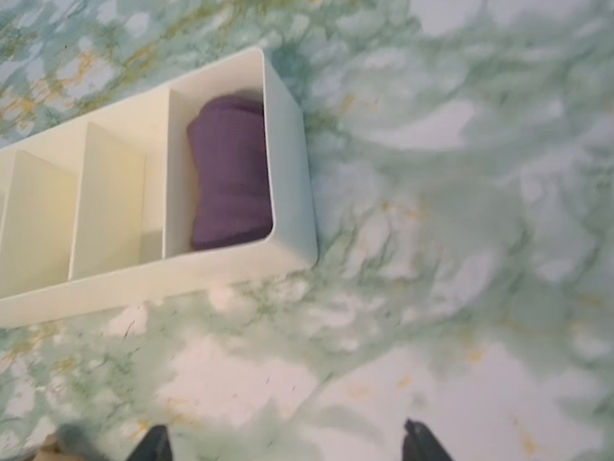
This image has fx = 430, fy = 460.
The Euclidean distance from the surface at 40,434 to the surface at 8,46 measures 41.9 centimeters.
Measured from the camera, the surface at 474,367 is 23.5 centimeters away.
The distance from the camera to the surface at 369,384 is 25.0 centimeters.
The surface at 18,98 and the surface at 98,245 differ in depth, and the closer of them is the surface at 98,245.
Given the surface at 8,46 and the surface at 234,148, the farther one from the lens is the surface at 8,46.
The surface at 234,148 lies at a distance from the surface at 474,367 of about 17.3 centimeters.
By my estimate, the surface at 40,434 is 32.6 centimeters from the camera.
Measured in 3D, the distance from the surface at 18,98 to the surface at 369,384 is 45.9 centimeters.
